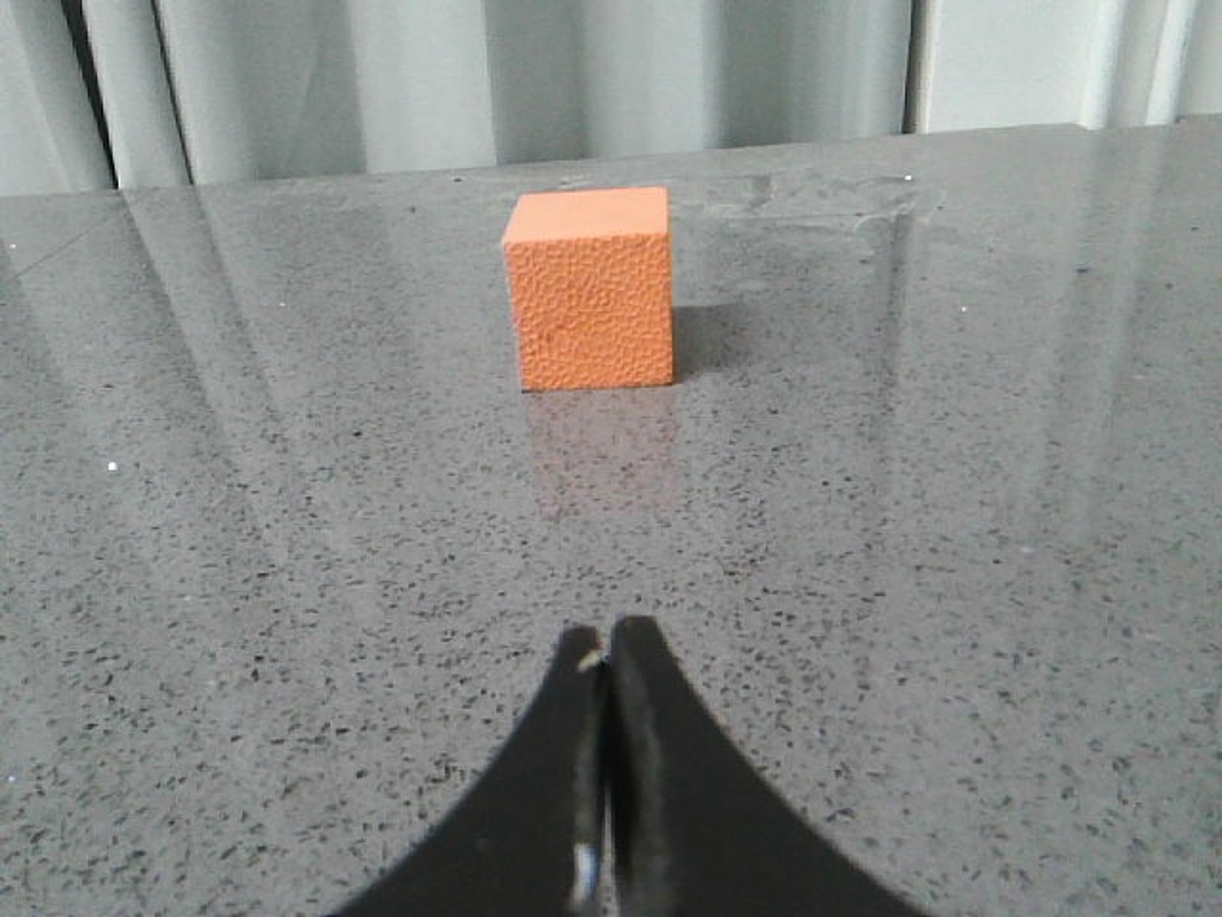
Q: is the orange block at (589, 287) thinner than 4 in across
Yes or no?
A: yes
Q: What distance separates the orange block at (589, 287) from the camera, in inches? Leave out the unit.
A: 13.3
